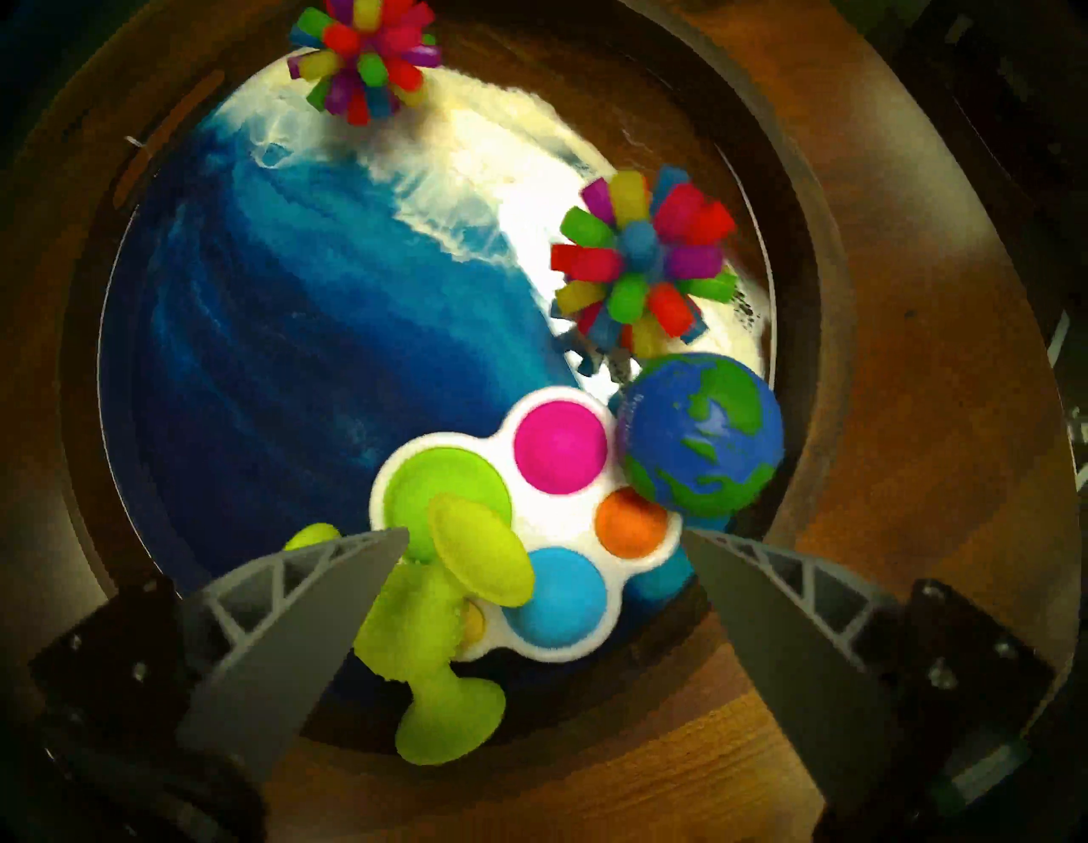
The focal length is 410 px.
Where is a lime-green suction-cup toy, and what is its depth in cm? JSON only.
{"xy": [434, 618], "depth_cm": 14.6}
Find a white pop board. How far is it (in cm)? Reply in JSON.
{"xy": [560, 447], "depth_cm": 18.7}
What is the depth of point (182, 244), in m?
0.205
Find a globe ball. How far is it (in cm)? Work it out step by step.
Pixel: (703, 433)
Edge pixels: (634, 382), (764, 487)
Apparent size = sqrt((764 - 634)^2 + (487 - 382)^2) = 167 px
True size: about 5.9 cm
Depth = focal length * true size / apparent size = 410 * 5.9 / 167 = 14.5 cm
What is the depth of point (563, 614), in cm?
17.8
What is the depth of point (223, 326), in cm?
20.2
